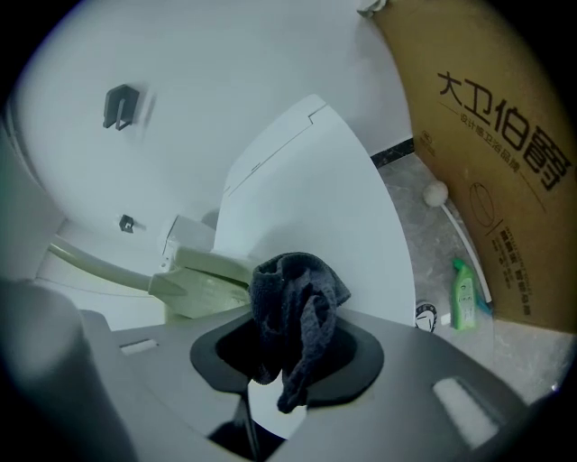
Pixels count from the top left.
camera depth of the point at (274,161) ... 26 centimeters
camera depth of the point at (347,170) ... 14 centimeters
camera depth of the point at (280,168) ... 24 centimeters
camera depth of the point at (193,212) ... 88 centimeters
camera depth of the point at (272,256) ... 18 centimeters
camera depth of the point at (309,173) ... 18 centimeters
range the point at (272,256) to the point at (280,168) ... 16 centimeters
